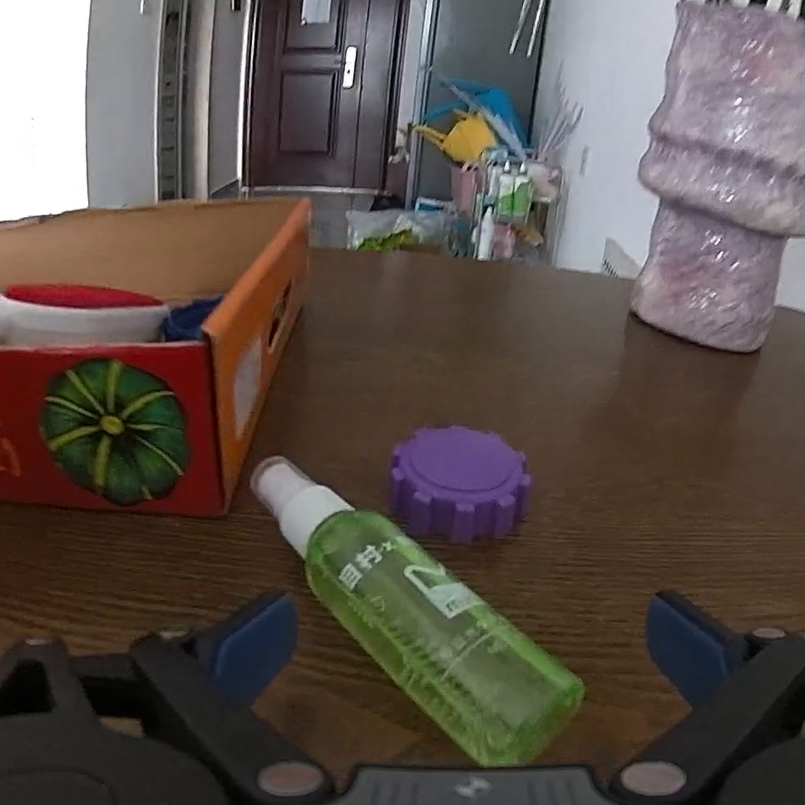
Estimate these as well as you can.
For the sentence 'the purple gear-shaped lid is ___ than the mottled lilac ceramic vase', which word would give a correct statement, bigger or smaller?
Smaller.

Would the claim 'the green spray bottle near (488, 686) sits to the left of the mottled lilac ceramic vase from the camera's view' be a mistake?
No.

With a close-up lens at one fixed working distance, which of the purple gear-shaped lid or the mottled lilac ceramic vase would take less scanning to image completely?
The purple gear-shaped lid.

If a detector's box for the mottled lilac ceramic vase landed squarely on the purple gear-shaped lid, is the box displaced to the left or right of where it belongs?
Left.

Which would a lidar pulse from the camera bounce back from later: the purple gear-shaped lid or the green spray bottle near (488, 686)?
The purple gear-shaped lid.

If you slide a sheet of paper up over the printed photo from its bottom edge, which of the purple gear-shaped lid or the green spray bottle near (488, 686) gets hidden first?
The green spray bottle.

